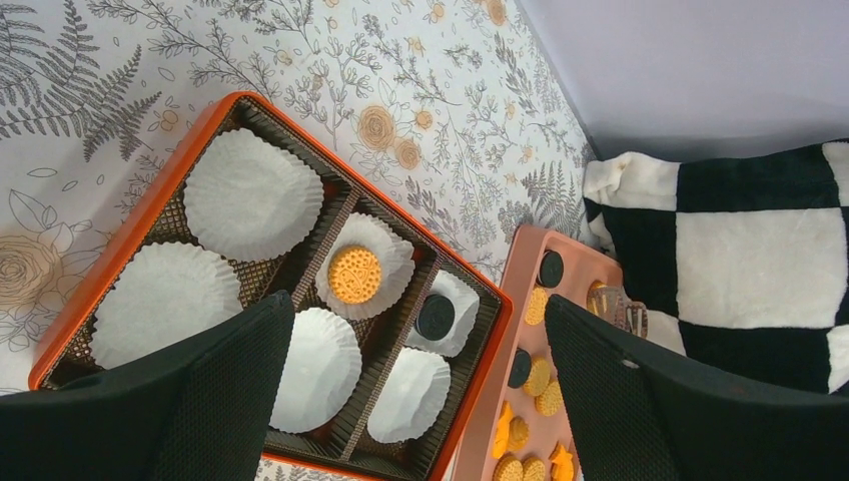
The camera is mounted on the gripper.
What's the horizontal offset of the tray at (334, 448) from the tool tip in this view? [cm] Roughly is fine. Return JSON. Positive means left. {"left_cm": 7}
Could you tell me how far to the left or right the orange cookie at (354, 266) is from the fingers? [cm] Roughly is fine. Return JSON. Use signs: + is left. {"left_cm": 6}
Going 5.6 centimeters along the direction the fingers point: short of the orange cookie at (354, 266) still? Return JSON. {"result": true}
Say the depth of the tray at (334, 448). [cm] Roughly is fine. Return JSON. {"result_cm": 34}
